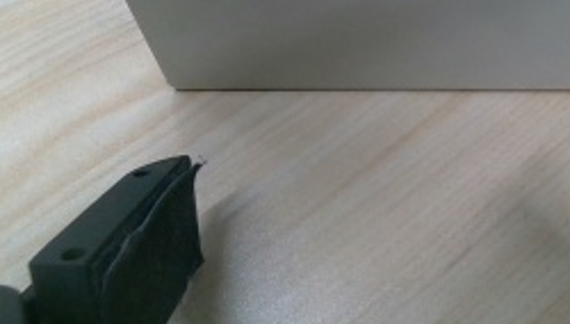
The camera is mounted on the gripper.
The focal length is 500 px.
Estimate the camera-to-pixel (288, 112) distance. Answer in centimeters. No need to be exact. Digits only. 13
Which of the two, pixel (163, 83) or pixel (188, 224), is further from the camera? pixel (163, 83)
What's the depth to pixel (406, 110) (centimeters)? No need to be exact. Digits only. 13
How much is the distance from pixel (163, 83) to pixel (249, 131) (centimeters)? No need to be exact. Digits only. 3
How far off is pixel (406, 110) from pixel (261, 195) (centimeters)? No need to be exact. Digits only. 4
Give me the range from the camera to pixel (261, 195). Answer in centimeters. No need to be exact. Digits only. 12
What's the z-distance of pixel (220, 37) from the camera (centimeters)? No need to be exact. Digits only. 12
